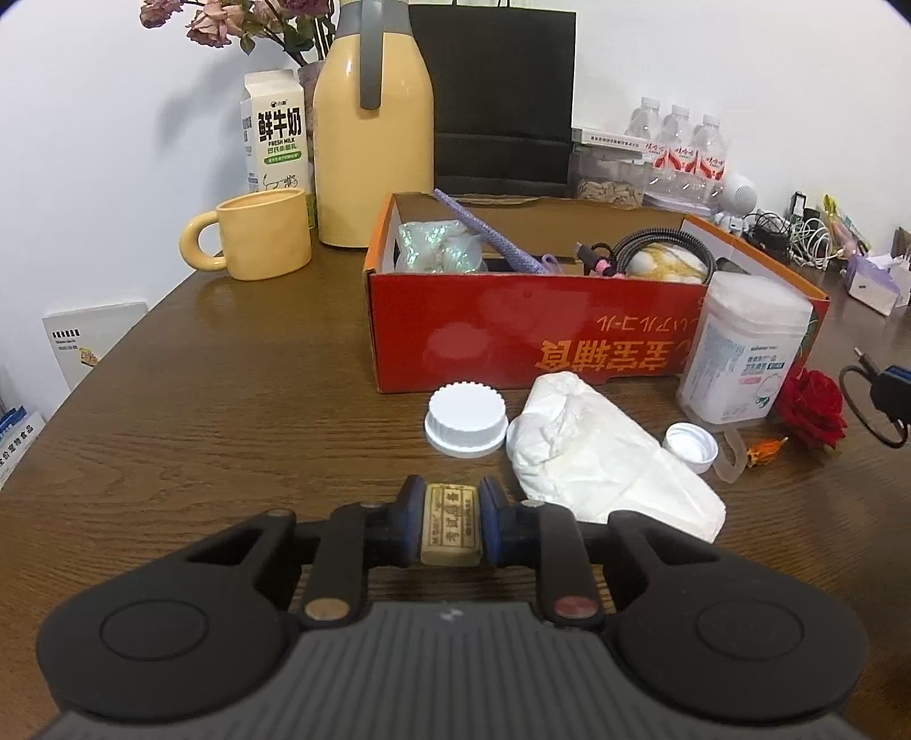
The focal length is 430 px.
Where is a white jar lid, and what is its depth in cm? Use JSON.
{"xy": [466, 420], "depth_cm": 19.3}
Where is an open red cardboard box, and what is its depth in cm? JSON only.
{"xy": [536, 335], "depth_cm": 21.6}
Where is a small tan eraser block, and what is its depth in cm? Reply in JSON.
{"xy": [451, 521], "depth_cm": 12.7}
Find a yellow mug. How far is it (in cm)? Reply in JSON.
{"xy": [257, 234], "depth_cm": 35.5}
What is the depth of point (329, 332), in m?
0.294
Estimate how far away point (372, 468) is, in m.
0.190
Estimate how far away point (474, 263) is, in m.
0.254
